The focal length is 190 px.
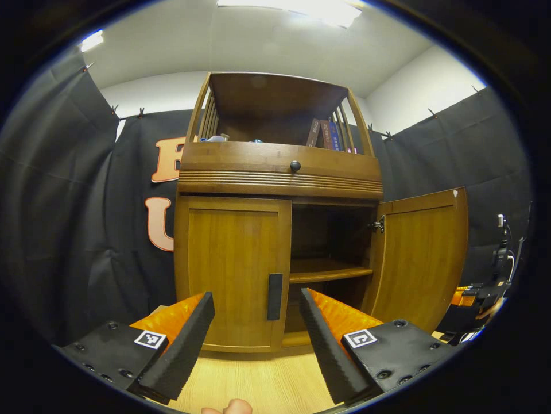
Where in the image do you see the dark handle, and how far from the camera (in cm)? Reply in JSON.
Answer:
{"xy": [275, 296], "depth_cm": 37.6}

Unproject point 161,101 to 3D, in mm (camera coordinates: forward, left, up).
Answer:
(1529, 1303, 1458)

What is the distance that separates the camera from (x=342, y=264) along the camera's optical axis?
0.578 metres

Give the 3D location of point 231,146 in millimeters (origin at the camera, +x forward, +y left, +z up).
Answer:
(433, 108, 175)

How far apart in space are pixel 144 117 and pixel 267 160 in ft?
3.971

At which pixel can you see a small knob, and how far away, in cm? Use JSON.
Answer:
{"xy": [295, 166], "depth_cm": 42.8}

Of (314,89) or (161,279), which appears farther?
(161,279)

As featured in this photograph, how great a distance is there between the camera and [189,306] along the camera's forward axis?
0.341ft

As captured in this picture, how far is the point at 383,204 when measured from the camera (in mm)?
455

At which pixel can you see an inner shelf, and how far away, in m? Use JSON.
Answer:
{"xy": [325, 270], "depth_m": 0.507}

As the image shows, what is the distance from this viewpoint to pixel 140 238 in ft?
2.649

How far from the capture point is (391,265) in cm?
38.6

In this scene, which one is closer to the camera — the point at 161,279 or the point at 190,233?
the point at 190,233

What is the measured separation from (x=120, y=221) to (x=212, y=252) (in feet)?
2.660

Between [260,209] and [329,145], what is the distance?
49.4 centimetres

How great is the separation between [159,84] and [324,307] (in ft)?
9.506

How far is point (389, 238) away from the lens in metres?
0.415

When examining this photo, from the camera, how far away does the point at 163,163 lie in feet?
2.862

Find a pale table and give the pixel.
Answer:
[253, 385]

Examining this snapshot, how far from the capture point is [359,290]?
51.7 cm

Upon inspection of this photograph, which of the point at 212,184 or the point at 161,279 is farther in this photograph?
the point at 161,279
